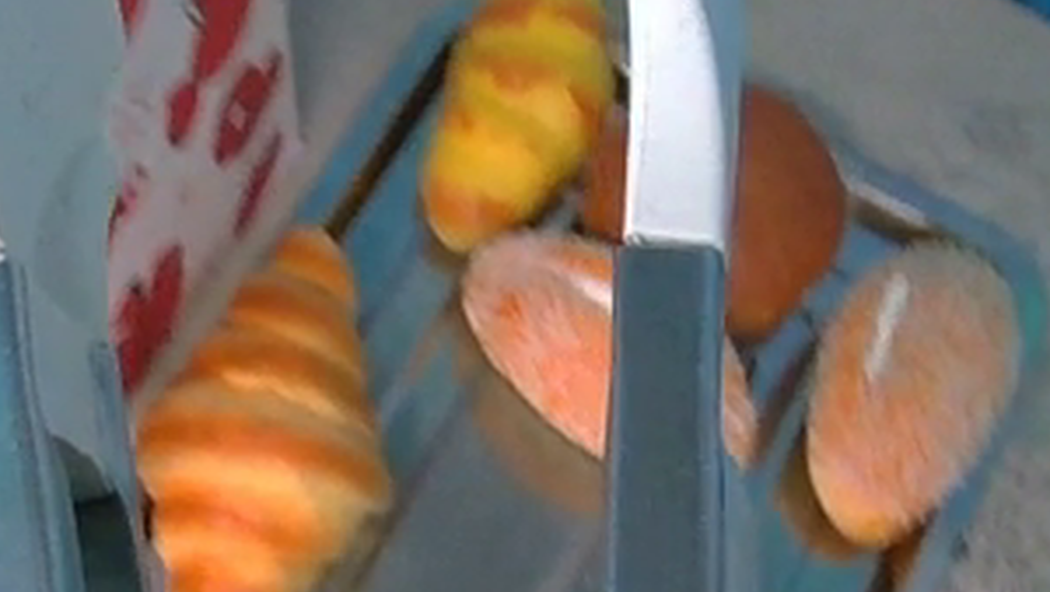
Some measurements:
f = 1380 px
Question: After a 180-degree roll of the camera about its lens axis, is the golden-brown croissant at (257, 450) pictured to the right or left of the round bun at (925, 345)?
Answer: right

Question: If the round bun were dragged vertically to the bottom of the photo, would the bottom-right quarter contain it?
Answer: yes

